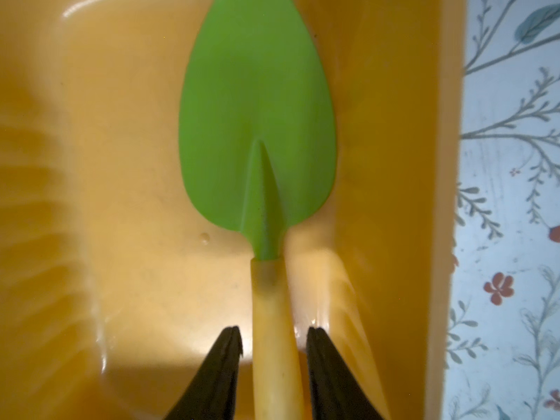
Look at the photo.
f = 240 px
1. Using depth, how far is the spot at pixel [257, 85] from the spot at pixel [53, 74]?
about 102 millimeters
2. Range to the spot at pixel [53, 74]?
about 111 millimeters
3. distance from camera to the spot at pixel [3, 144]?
about 100 millimeters
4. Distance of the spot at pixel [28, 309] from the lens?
about 106 millimeters
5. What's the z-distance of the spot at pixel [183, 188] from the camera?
about 122 millimeters
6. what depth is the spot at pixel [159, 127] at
about 116 millimeters
